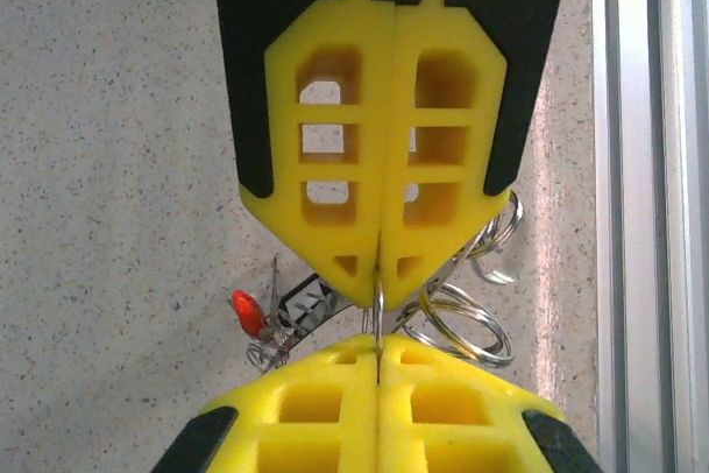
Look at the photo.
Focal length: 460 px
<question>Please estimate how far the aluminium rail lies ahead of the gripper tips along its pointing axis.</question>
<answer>Approximately 0.202 meters.</answer>
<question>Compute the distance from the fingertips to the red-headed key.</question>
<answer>Approximately 0.225 meters.</answer>
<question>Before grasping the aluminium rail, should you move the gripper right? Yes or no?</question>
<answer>Yes.</answer>
